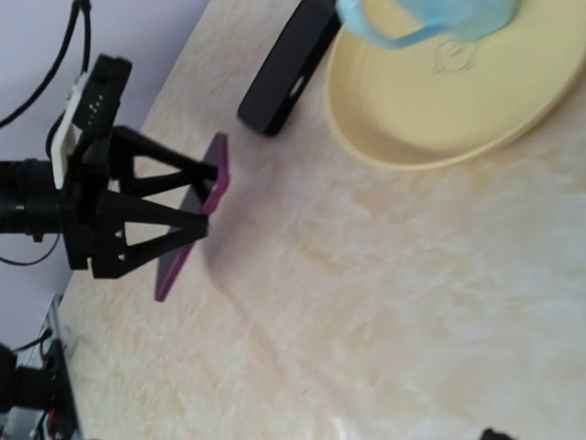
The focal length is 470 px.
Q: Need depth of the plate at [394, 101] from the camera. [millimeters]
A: 317
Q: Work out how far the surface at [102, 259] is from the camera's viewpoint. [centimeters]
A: 30.8
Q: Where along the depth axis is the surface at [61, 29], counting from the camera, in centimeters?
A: 64.7
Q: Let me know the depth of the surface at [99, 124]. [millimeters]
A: 290
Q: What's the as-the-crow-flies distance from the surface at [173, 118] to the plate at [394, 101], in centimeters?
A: 39.8
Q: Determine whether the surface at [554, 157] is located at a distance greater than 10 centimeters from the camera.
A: yes
